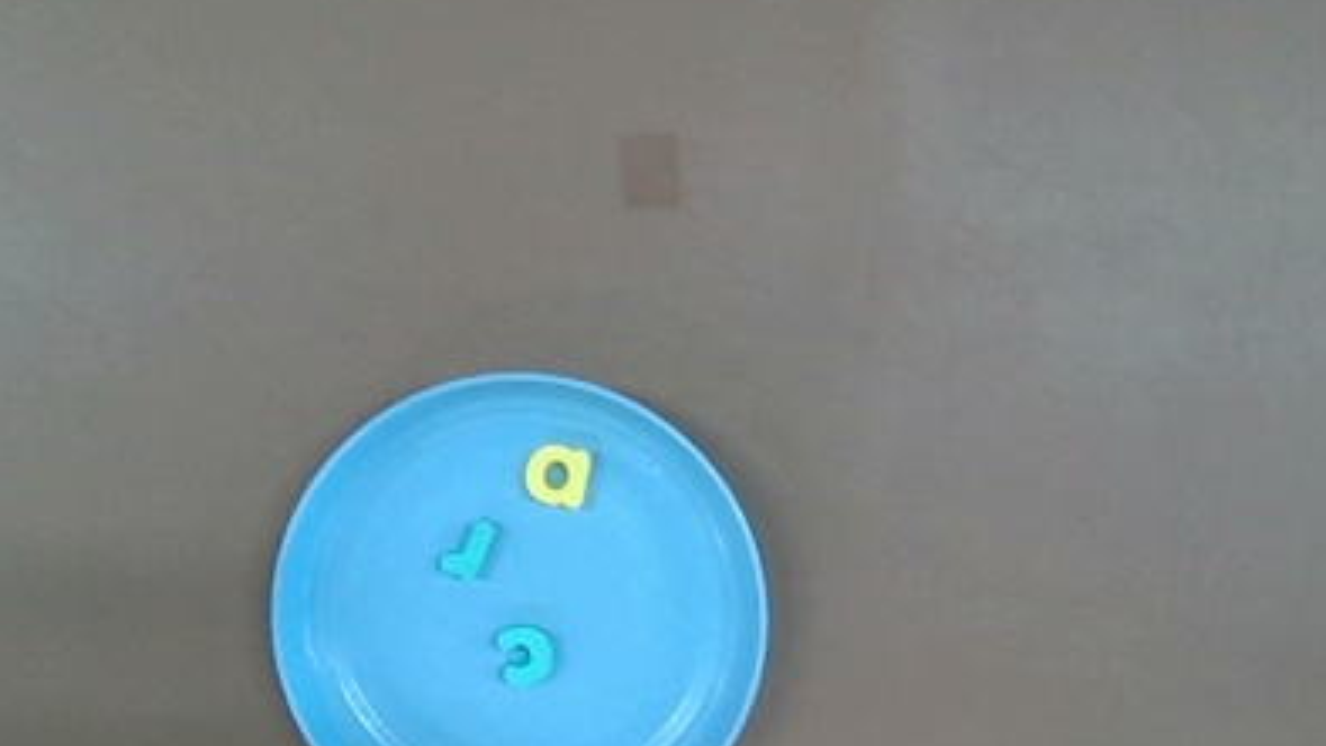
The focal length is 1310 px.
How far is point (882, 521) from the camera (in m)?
0.546
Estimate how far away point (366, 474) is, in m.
0.528
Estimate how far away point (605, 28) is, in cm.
52.3
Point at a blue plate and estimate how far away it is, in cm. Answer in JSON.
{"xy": [521, 575], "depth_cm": 54.0}
